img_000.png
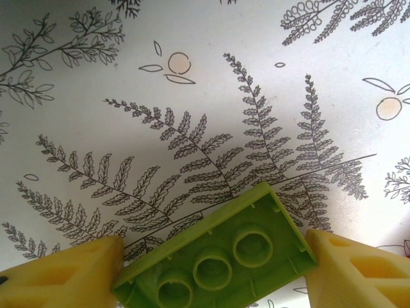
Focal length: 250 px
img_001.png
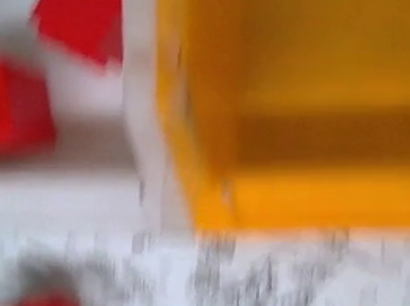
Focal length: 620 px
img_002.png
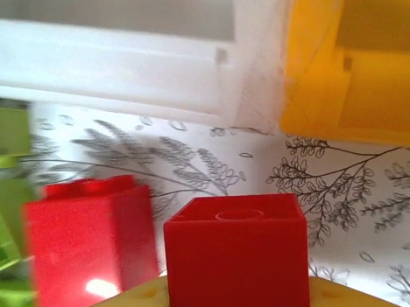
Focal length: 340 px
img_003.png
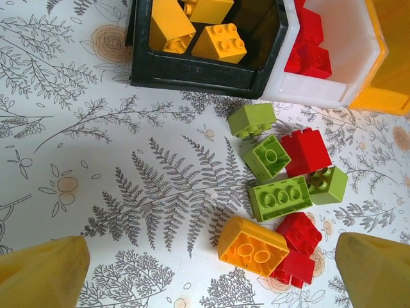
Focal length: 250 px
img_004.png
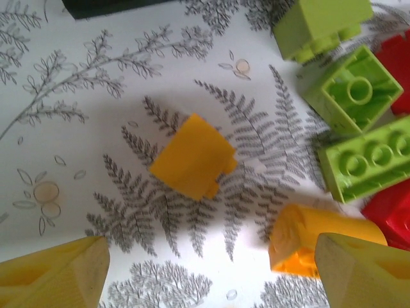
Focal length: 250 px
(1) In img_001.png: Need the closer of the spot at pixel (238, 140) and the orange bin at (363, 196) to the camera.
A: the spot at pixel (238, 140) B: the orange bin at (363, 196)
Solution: B
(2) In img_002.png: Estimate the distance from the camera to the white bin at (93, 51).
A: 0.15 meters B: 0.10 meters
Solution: B
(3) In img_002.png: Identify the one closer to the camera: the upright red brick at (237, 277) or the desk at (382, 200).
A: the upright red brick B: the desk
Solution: A
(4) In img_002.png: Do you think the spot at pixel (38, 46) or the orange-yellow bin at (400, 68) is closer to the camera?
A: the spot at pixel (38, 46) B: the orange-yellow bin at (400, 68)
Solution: B
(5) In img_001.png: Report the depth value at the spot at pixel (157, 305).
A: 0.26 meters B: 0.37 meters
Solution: A
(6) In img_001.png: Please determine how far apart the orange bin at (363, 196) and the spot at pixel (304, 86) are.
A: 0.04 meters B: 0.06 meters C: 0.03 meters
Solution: B
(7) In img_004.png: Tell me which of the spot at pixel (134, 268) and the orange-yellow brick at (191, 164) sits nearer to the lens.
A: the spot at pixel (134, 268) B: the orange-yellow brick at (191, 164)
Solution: B
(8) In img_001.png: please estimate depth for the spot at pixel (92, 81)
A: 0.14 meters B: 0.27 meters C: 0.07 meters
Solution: B
